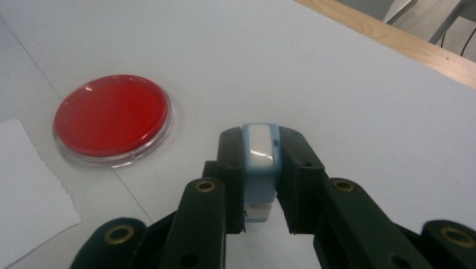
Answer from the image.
Which way sideways should the red-filled petri dish at (x=111, y=124) move so that it sits halfway across the photo horizontally?
right
Fingers open to 200mm. Is the red-filled petri dish at (x=111, y=124) narrow enough for them?
yes
